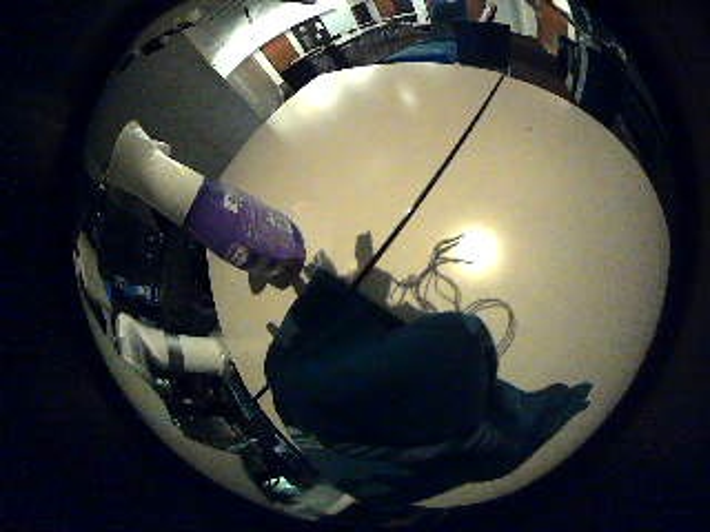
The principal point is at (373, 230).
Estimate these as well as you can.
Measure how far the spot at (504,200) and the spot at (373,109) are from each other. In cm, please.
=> approx 29.6cm
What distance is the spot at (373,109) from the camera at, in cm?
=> Estimated at 30.1cm.
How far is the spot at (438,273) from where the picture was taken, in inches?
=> Approximately 5.9in.
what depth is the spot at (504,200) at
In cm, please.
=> Estimated at 15.4cm.
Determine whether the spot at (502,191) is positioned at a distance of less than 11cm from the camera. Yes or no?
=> No.
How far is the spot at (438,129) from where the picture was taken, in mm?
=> 221mm, roughly.
